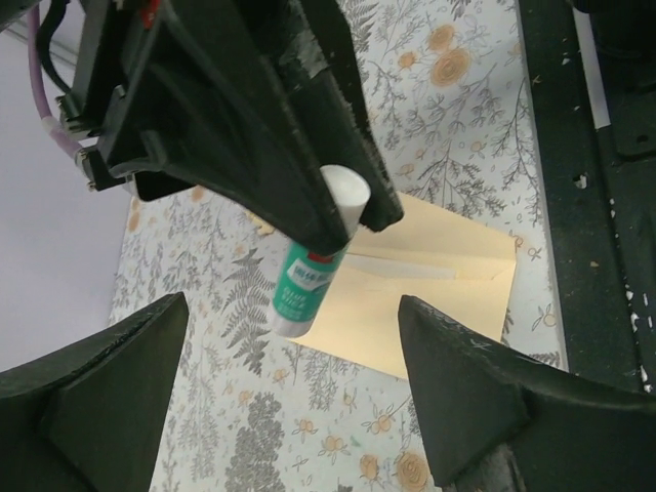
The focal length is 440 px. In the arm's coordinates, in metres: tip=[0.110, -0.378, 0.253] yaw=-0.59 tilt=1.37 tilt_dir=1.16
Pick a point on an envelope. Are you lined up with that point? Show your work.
Envelope: pixel (438, 258)
Where the gripper would land if lowered vertically: (311, 312)
Gap right in the picture ≈ -0.045 m (measured parallel to the ground, though from here the point appears right of the landing spot)
Gap up in the picture ≈ 0.106 m
Picture right, in the arm's axes = (cos(yaw), sin(yaw)) = (cos(-0.59), sin(-0.59)) = (0.831, -0.556)
Picture up, in the arm's axes = (-sin(yaw), cos(yaw)) = (0.556, 0.831)
Move = gap right × picture right + gap up × picture up = -0.045 × (0.831, -0.556) + 0.106 × (0.556, 0.831) = (0.022, 0.113) m
New position = tip + move = (0.110, -0.378) + (0.022, 0.113) = (0.132, -0.265) m
Length of the move = √(0.022² + 0.113²) = 0.115 m
Lined up (within 0.02 m)? 0.115 ≥ 0.02, so no
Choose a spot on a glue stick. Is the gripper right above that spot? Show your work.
Glue stick: pixel (309, 267)
Where the gripper would land if lowered vertically: (311, 312)
Gap right in the picture ≈ 0.011 m
Gap up in the picture ≈ 0.011 m
Picture right, in the arm's axes = (cos(yaw), sin(yaw)) = (cos(-0.59), sin(-0.59)) = (0.831, -0.556)
Picture up, in the arm's axes = (-sin(yaw), cos(yaw)) = (0.556, 0.831)
Move = gap right × picture right + gap up × picture up = 0.011 × (0.831, -0.556) + 0.011 × (0.556, 0.831) = (0.015, 0.003) m
New position = tip + move = (0.110, -0.378) + (0.015, 0.003) = (0.125, -0.375) m
Length of the move = √(0.015² + 0.003²) = 0.015 m
Lined up (within 0.02 m)? 0.015 < 0.02, so yes
